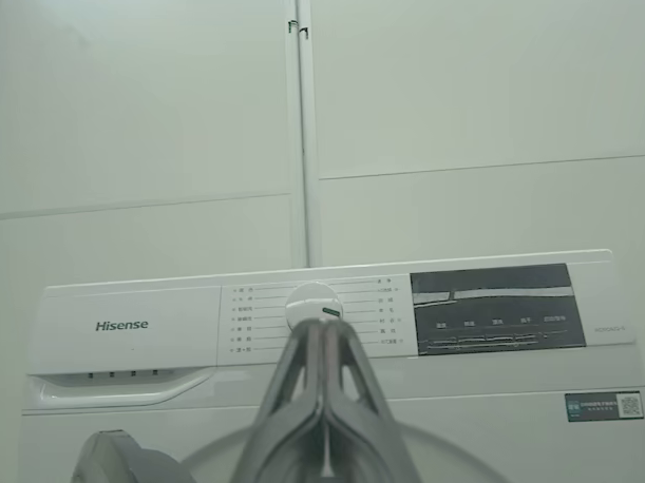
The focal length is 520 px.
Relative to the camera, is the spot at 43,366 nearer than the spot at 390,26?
yep
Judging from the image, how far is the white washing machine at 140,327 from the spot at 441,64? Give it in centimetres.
about 98.4 centimetres
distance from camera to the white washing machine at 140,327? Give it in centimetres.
about 49.9 centimetres
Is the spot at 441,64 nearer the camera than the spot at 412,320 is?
nope
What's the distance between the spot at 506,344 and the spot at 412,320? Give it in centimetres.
about 8.4 centimetres
